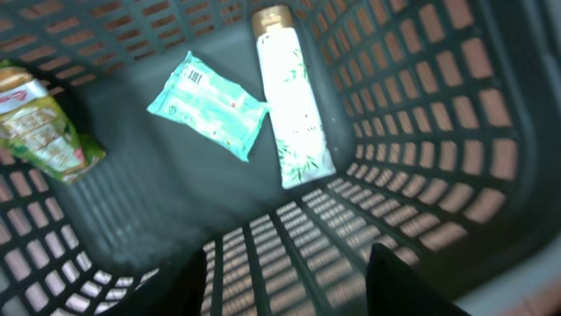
To avoid the teal flat wipes packet at (206, 105), does the gripper go right or left?
Options: left | right
right
Is the straight-line separation between the green printed pouch at (44, 124) and the gripper's fingertips more than 30 inches?
Options: No | Yes
No
Compared with the gold cap at (273, 18), which side is the green printed pouch at (44, 124) on in the image, left or right?
Options: right | left
left
Is 24 inches forward too far, in the sense that the gripper's fingertips would go past the gold cap at (273, 18)?
Options: Yes | No
Yes
The teal flat wipes packet at (206, 105) doesn't move. Which direction in the frame, up or down, does the gold cap at (273, 18) have to travel to reach it?
Options: down | up
down
Can you tell me whether moving the gripper 20 inches forward would leave its fingertips short of the teal flat wipes packet at (206, 105)?
Options: No | Yes
No
